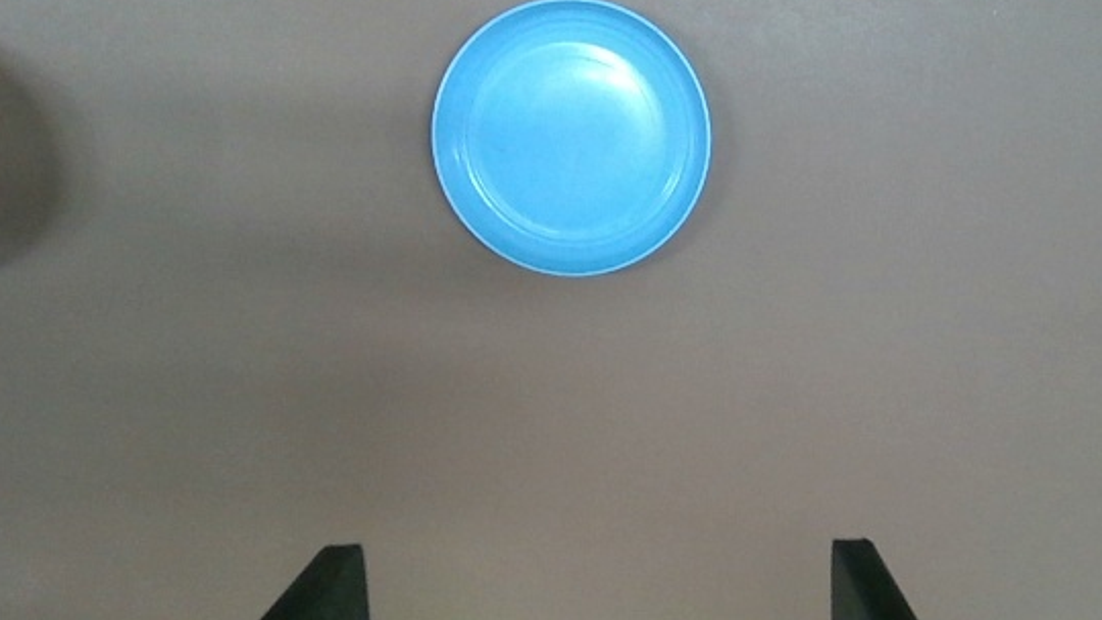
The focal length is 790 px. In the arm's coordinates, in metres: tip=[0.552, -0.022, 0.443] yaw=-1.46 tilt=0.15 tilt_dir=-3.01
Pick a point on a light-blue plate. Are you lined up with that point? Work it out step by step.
Light-blue plate: pixel (572, 121)
Spot straight below the gripper: (629, 195)
Error right in the picture: about -0.040 m
Error up in the picture: about 0.055 m
Picture right, in the arm's axes = (cos(yaw), sin(yaw)) = (cos(-1.46), sin(-1.46)) = (0.111, -0.994)
Picture up, in the arm's axes = (-sin(yaw), cos(yaw)) = (0.994, 0.111)
Move = error right * picture right + error up * picture up = -0.040 * (0.111, -0.994) + 0.055 * (0.994, 0.111) = (0.050, 0.046) m
Target = tip + move = (0.552, -0.022) + (0.050, 0.046) = (0.602, 0.024) m
Length of the move = sqrt(0.050^2 + 0.046^2) = 0.068 m
Lined up (within 0.02 m)? 0.068 >= 0.02, so no
